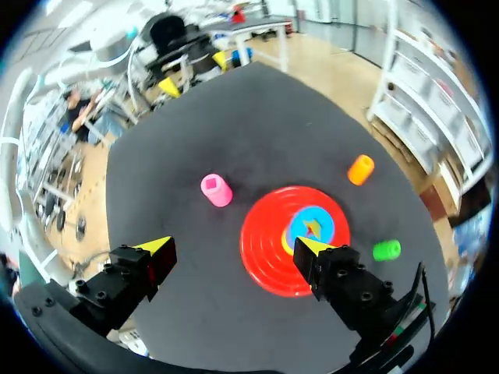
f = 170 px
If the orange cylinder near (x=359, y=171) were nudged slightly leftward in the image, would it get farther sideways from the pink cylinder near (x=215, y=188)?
no
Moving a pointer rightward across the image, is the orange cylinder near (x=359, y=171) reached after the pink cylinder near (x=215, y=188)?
yes
